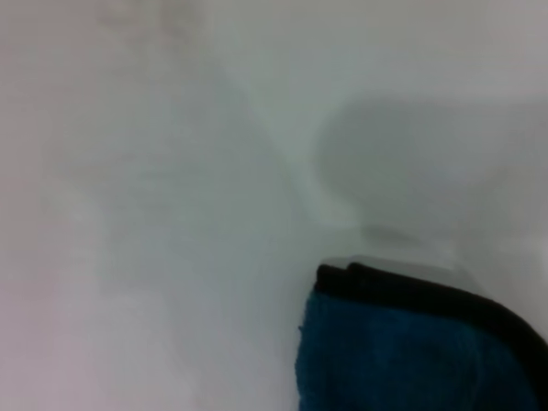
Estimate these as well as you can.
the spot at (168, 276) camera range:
18.4 cm
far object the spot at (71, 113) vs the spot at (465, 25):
the spot at (465, 25)
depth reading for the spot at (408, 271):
20.0 cm
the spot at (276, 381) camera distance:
18.7 cm
